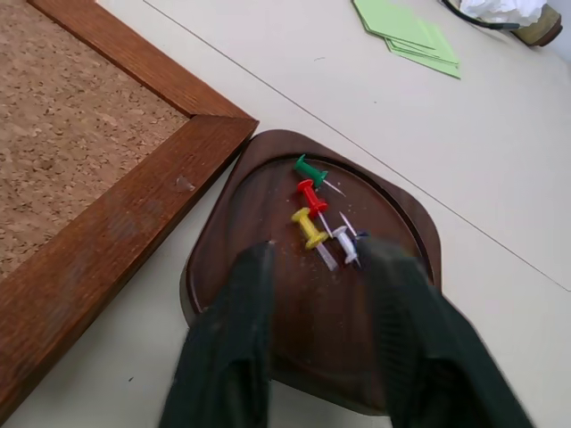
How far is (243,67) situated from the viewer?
18.2 centimetres

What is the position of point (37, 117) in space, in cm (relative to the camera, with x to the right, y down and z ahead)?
(-7.6, -3.1, 10.8)

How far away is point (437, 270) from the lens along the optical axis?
0.146 metres

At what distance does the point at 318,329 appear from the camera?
11.5 centimetres

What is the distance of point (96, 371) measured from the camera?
89 millimetres

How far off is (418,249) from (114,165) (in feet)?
0.410

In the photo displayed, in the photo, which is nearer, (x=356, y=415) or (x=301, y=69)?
(x=356, y=415)

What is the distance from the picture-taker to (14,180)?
0.095 metres

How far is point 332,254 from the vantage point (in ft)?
0.442

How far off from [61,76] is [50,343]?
9.2cm

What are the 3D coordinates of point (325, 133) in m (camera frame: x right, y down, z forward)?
(0.023, -0.044, 0.185)

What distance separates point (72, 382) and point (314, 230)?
87mm

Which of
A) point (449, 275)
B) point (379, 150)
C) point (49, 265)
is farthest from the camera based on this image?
point (379, 150)

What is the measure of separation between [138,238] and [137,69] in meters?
0.073

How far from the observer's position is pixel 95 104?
0.119m

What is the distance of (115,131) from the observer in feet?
0.382

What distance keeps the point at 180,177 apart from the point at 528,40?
56.6 centimetres

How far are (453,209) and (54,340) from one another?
0.643 feet

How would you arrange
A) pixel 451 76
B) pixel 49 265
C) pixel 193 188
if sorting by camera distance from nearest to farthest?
pixel 49 265 < pixel 193 188 < pixel 451 76

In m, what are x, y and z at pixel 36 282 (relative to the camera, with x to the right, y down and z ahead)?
(-0.058, 0.016, 0.083)

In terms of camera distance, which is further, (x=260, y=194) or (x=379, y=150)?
(x=379, y=150)

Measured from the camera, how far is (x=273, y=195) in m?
0.135

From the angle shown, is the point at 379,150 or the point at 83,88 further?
the point at 379,150
